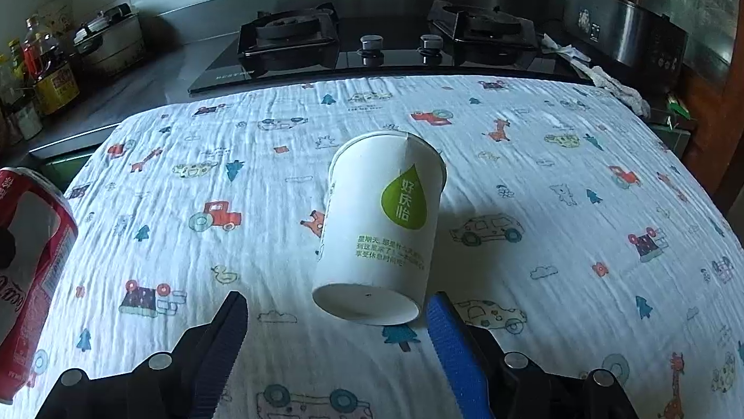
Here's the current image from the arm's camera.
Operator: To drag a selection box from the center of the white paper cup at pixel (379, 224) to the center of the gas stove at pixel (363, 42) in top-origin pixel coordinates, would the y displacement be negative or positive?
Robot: negative
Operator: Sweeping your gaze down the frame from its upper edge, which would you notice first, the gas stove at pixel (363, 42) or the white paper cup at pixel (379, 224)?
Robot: the gas stove
